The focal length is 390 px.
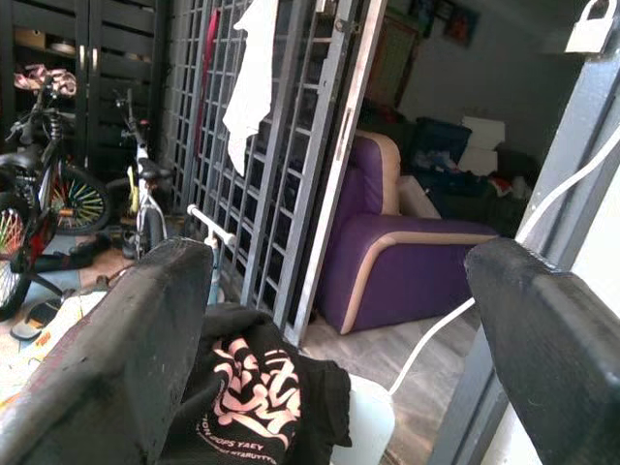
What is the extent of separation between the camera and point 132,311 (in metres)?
0.06

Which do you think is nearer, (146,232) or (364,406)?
(364,406)

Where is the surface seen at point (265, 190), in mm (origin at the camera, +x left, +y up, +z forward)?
(156, 130, 1359)

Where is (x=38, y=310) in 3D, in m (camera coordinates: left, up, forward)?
(0.959, -0.291, 1.364)

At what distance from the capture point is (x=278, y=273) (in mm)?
1416

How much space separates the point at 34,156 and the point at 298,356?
59.24 inches

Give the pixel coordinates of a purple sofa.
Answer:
(398,258)

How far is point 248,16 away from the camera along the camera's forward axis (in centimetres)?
141.0

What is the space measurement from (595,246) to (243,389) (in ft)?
1.98

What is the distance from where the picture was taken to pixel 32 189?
1494 millimetres

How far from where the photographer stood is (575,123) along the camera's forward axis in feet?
2.04

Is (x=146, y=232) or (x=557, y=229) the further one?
(x=146, y=232)

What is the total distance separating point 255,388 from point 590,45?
2.311ft

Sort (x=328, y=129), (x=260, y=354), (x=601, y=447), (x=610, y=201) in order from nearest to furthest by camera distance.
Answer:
(x=601, y=447), (x=260, y=354), (x=610, y=201), (x=328, y=129)

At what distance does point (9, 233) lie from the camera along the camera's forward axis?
1.36m

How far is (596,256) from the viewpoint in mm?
631

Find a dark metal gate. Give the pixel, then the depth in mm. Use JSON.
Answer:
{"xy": [281, 126], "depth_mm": 1322}

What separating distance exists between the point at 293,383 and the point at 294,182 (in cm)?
102.8

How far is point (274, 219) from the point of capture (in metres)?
1.38
